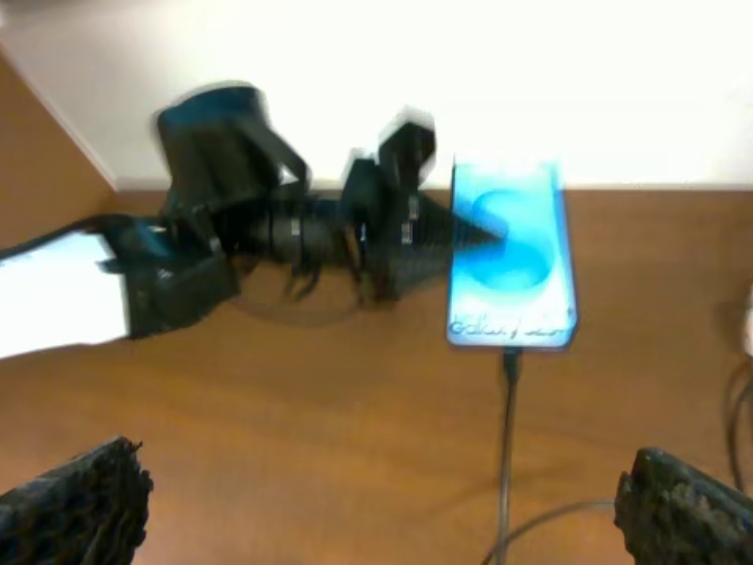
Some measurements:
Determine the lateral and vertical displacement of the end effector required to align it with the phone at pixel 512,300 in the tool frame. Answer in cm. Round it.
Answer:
8 right, 7 down
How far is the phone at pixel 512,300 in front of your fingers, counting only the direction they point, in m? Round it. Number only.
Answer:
0.21
